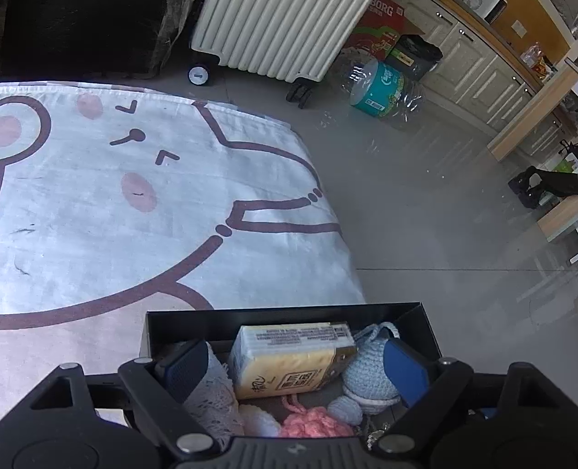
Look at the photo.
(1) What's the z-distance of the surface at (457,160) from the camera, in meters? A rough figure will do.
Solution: Around 1.20 m.
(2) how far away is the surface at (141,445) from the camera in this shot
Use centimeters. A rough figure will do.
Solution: Around 5 cm.
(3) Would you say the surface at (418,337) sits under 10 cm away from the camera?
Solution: No.
